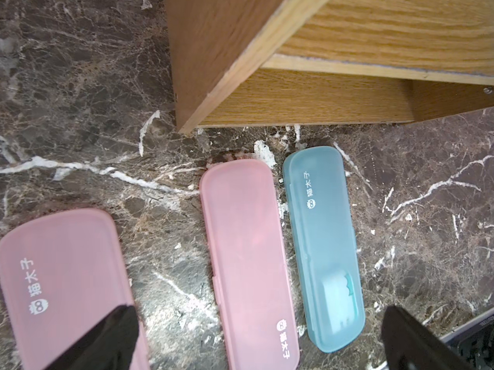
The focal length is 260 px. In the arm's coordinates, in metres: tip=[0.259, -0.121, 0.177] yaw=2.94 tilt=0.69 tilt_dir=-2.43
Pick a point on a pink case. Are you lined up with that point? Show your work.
Pink case: pixel (237, 188)
Spot straight below the gripper: (179, 239)
Gap right in the image ≈ 0.050 m
Gap up in the image ≈ 0.045 m
Image right, in the arm's axes = (cos(yaw), sin(yaw)) = (cos(2.94), sin(2.94)) = (-0.980, 0.200)
Image up, in the arm's axes = (-sin(yaw), cos(yaw)) = (-0.200, -0.980)
Move = gap right × image right + gap up × image up = 0.050 × (-0.980, 0.200) + 0.045 × (-0.200, -0.980) = (-0.058, -0.034) m
Goal = tip + move = (0.259, -0.121) + (-0.058, -0.034) = (0.201, -0.155) m
Length of the move = √((-0.058)² + (-0.034)²) = 0.067 m
Lined up (within 0.02 m)? 0.067 ≥ 0.02, so no
